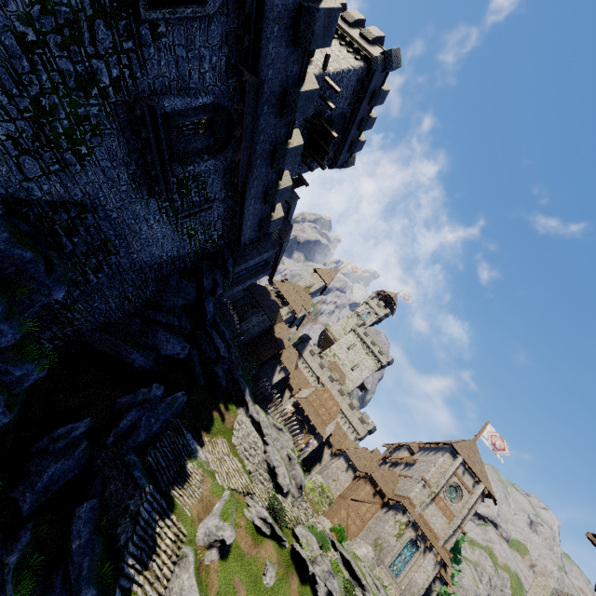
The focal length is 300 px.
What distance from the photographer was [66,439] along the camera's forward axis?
15.2 m

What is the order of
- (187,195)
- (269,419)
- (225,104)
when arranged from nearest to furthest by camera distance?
(225,104)
(187,195)
(269,419)

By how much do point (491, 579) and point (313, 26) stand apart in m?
103

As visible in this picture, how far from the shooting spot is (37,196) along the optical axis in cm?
1125

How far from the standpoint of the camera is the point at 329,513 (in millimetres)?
32594

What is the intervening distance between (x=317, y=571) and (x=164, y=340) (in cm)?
1910

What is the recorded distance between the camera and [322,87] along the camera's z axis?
2317 centimetres

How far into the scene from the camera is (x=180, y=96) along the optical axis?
37.4 ft

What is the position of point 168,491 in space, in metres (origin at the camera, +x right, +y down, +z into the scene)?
(-7.46, 11.09, 17.11)

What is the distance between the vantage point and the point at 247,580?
17188mm

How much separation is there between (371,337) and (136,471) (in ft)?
190

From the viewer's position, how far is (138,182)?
13375 mm

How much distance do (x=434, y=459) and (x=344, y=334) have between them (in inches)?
1458

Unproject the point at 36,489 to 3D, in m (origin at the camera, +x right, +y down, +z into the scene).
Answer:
(-11.51, 8.43, 13.13)

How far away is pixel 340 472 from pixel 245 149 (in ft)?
120

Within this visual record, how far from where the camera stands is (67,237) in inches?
511

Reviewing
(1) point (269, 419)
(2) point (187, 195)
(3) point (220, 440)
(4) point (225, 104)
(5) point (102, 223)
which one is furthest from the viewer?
(1) point (269, 419)

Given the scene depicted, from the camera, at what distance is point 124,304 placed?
19.1 metres

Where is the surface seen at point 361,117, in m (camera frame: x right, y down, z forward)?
(6.13, -17.32, 28.64)

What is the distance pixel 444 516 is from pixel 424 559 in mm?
4536

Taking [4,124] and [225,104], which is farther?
[225,104]

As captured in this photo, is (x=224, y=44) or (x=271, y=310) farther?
(x=271, y=310)

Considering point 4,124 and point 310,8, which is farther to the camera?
point 310,8
